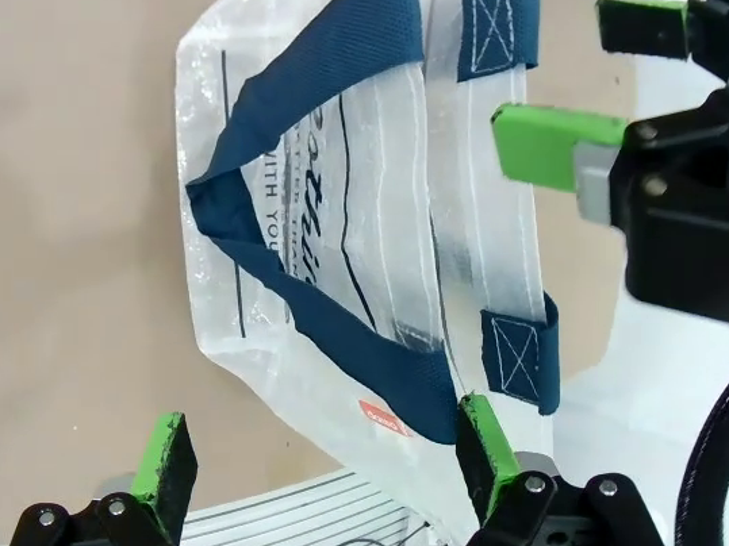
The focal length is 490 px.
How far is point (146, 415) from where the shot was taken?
0.353 meters

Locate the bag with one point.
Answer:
(311, 226)

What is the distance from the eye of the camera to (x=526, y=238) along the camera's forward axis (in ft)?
0.513

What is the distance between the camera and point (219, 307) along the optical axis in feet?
1.213

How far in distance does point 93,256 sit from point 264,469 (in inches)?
9.95

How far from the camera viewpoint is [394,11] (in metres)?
0.129

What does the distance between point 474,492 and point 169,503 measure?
0.257ft

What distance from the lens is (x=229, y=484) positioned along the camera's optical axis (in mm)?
413

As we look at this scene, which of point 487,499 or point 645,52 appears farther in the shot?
point 645,52

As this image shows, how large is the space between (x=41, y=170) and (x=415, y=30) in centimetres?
27.2

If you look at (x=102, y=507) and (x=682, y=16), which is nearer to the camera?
(x=102, y=507)

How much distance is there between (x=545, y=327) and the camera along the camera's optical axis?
6.32 inches

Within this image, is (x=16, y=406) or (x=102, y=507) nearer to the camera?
(x=102, y=507)

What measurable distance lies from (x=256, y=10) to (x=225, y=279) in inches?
8.27

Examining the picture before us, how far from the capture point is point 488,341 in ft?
0.611

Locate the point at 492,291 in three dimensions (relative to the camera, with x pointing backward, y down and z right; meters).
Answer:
(-0.176, 0.007, 0.047)

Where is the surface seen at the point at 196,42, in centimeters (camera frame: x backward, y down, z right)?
(-31.2, -16.7, -11.8)

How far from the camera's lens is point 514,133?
11.9 cm
